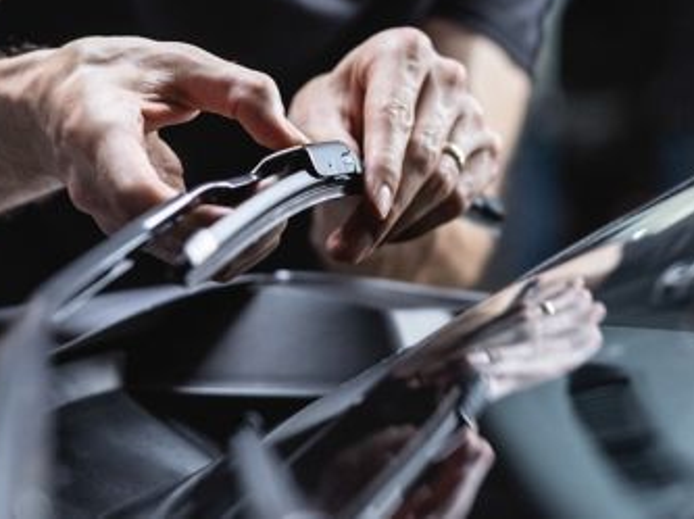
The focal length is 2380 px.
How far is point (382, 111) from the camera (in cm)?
176.6
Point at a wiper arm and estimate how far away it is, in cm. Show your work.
Pixel: (207, 192)
Endpoints: (40, 297), (353, 155)
Size in pixels = √((353 − 40)² + (297 − 155)²) = 344 px
True size ≈ 22.0 cm
Distance = focal length × true size ÷ size in pixels = 2380 × 22.0 ÷ 344 = 152.2 cm
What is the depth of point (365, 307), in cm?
194.6
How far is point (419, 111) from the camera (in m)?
1.815
